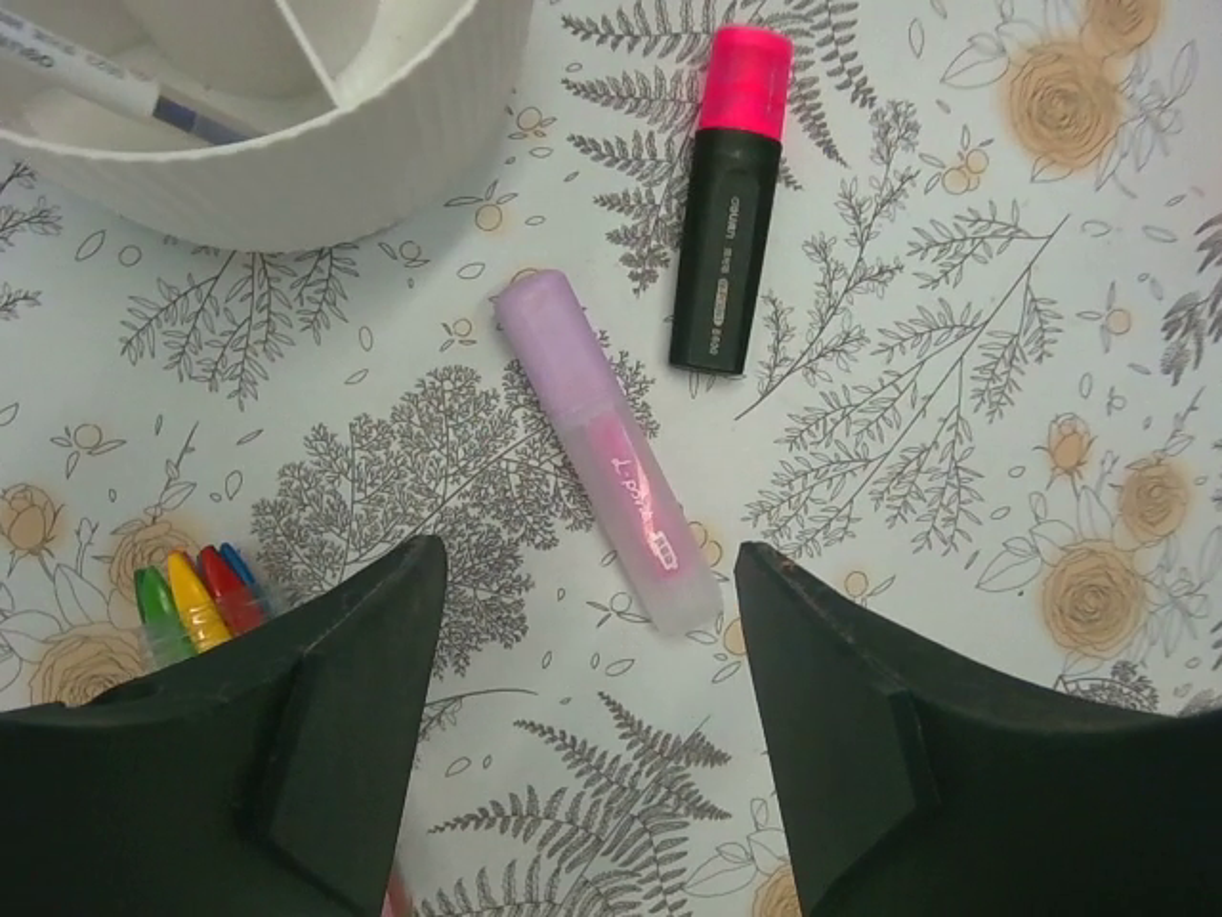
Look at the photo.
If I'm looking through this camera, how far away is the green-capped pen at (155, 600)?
~19.2 cm.

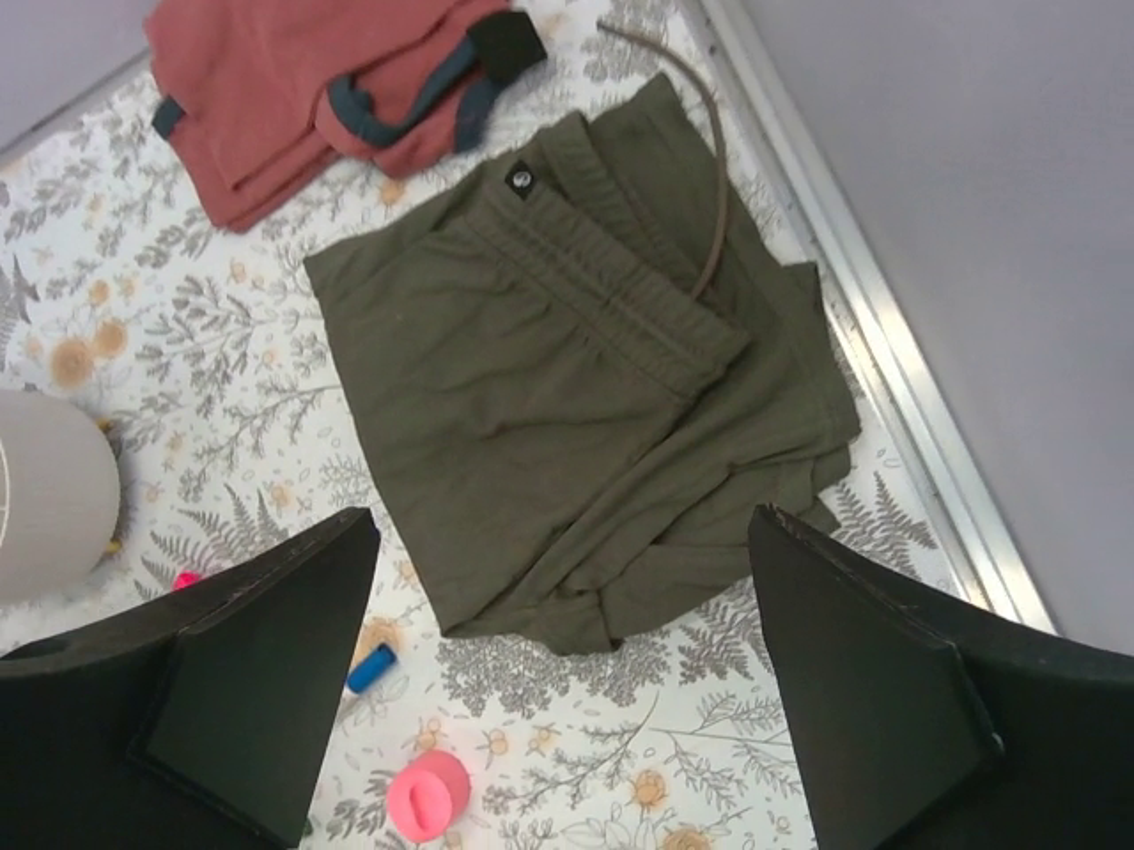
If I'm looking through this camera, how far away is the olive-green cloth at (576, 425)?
~39.4 cm.

